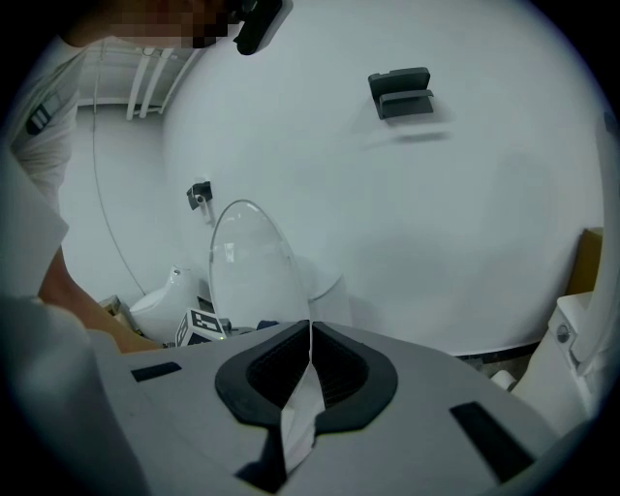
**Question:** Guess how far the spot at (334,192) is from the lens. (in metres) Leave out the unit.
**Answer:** 0.471

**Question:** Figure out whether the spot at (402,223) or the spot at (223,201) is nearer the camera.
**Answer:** spot at (402,223)

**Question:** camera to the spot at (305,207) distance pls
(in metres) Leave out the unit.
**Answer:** 0.536

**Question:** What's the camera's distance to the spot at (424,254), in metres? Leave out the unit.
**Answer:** 0.397

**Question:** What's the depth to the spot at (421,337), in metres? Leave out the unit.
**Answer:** 0.472

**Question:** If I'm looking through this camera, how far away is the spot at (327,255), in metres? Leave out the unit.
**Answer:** 0.556

